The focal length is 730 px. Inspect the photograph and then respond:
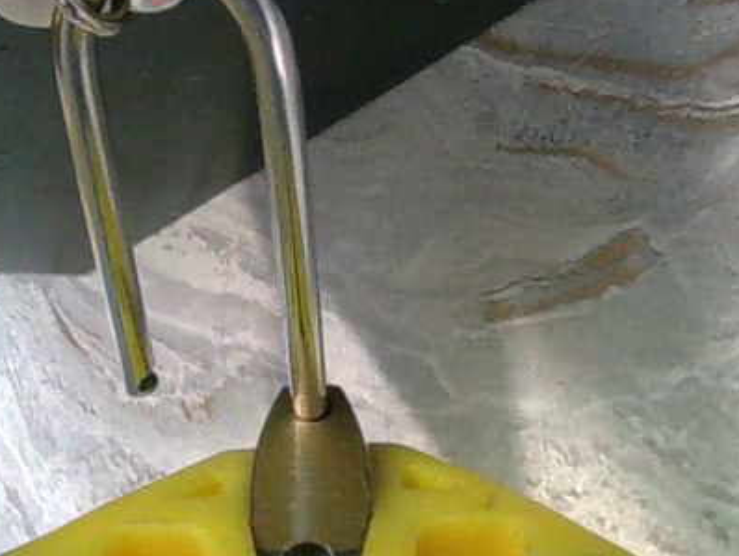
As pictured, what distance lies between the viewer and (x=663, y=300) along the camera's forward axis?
86 mm

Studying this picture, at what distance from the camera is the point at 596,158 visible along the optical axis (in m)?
0.09

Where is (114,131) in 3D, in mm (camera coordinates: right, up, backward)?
(-37, 21, -101)

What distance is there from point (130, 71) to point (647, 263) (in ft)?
0.22

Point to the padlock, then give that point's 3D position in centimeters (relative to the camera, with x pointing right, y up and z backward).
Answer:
[309,452], at (-0.7, -1.9, -8.0)

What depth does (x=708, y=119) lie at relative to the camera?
0.08 metres

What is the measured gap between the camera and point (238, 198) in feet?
0.45

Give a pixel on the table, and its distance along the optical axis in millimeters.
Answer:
[635, 326], 88 millimeters

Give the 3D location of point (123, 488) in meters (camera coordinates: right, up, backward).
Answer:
(-0.055, -0.047, -0.162)

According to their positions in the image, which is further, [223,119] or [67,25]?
[223,119]

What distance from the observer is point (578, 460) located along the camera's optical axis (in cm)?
9.2

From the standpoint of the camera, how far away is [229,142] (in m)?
0.12

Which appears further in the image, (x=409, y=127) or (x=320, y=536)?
(x=409, y=127)

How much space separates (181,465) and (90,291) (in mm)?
55

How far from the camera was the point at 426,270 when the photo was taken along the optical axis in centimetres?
10.8

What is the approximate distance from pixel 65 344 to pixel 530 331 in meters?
0.13

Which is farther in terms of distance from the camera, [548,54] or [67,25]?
[548,54]

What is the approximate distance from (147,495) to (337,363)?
45 millimetres

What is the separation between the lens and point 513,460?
98 millimetres
